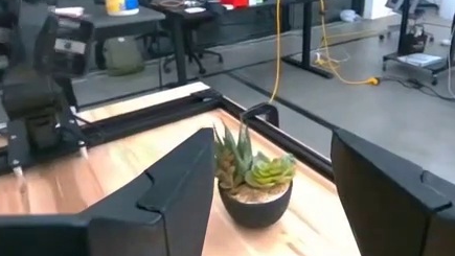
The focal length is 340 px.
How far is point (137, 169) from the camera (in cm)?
58.7
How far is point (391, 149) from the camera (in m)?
2.135
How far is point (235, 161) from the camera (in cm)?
44.4
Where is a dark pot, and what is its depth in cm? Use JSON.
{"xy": [254, 216], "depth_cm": 43.1}
